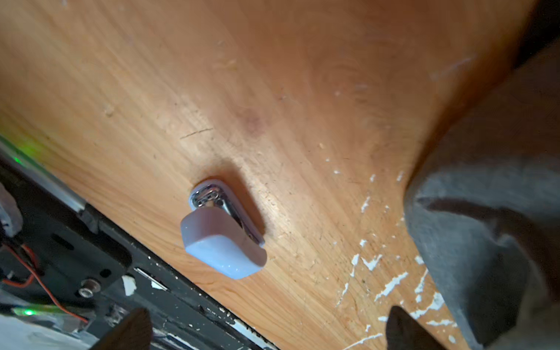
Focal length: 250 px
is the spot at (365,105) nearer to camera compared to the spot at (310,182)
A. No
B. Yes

B

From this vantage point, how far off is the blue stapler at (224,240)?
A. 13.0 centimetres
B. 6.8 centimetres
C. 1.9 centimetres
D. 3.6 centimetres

A

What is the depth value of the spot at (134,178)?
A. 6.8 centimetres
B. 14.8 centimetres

B

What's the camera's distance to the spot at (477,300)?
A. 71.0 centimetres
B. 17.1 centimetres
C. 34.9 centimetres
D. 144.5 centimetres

B

